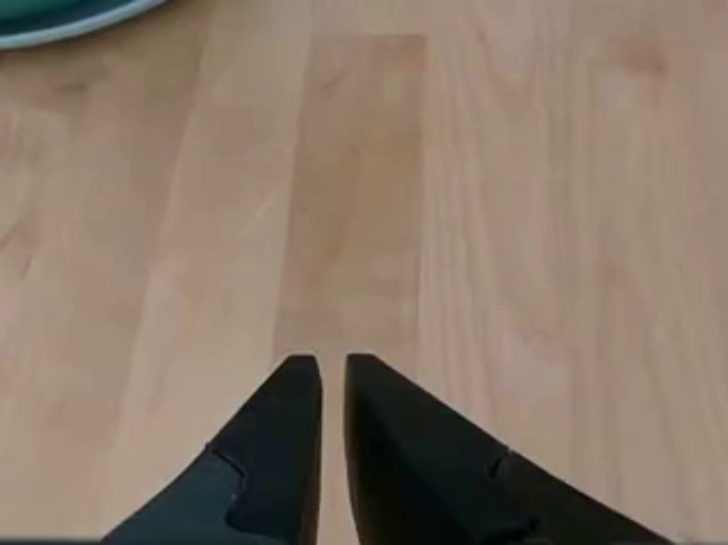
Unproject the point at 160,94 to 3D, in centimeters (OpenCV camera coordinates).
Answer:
(-8.6, -7.5, 30.2)

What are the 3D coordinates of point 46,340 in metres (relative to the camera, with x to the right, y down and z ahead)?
(-0.110, 0.024, 0.244)

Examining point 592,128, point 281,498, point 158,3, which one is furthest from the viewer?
point 158,3

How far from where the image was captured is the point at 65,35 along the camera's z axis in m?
0.301

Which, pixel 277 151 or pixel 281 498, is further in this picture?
pixel 277 151

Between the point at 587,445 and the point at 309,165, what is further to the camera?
the point at 309,165

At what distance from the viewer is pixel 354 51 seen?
0.315m

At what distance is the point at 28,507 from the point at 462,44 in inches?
9.55

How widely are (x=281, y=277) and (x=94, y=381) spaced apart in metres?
0.073

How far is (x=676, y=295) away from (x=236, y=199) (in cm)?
15.4

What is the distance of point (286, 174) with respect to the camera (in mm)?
281

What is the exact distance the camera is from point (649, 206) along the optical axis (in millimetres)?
274

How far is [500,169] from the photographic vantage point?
28.2cm

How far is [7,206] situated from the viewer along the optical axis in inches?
10.74

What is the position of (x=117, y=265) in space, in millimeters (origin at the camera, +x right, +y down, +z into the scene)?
(-90, -2, 260)

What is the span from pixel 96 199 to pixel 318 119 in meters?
0.093

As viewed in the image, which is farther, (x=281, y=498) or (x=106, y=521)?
(x=106, y=521)

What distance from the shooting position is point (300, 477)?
68mm

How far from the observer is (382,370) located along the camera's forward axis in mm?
101

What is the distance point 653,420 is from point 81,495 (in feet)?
0.575

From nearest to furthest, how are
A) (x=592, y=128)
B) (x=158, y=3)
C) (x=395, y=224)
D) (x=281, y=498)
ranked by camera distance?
1. (x=281, y=498)
2. (x=395, y=224)
3. (x=592, y=128)
4. (x=158, y=3)

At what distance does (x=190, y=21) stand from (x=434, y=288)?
0.558 feet

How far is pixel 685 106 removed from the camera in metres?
0.298
